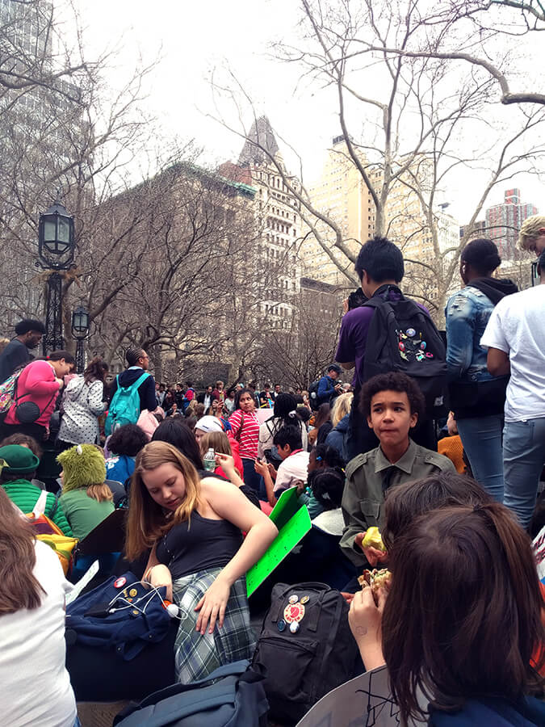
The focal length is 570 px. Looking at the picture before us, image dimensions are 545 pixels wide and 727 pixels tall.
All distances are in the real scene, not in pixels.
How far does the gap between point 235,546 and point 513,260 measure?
28.2 metres

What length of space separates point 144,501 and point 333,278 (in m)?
51.3

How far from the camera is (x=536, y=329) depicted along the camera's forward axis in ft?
9.97

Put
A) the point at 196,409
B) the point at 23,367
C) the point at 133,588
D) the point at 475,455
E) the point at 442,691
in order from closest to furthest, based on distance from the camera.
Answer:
the point at 442,691 → the point at 133,588 → the point at 475,455 → the point at 23,367 → the point at 196,409

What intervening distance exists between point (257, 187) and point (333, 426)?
1342 centimetres

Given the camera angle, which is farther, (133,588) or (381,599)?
(133,588)

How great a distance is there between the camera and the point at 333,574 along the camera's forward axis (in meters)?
3.41

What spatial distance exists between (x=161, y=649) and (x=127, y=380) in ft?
15.4

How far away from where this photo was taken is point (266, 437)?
7637mm

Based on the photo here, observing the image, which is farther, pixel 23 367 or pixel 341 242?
pixel 341 242

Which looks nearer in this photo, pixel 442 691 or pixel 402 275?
pixel 442 691

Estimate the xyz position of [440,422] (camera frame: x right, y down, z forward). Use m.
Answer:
(1.61, 0.56, 5.47)

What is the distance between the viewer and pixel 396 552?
1.41m

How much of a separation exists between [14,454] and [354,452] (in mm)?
2300

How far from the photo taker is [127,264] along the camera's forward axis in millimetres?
15266

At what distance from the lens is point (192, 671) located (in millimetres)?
2514

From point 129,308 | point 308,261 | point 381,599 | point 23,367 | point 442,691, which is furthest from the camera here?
point 308,261

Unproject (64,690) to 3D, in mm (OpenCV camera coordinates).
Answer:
(-664, 1042, 1819)

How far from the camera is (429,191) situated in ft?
57.3

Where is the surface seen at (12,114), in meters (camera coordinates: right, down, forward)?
(-5.60, -5.36, 12.28)

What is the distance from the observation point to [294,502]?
3434mm

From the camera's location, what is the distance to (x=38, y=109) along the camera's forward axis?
13.0m

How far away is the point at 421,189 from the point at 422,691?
1800 centimetres
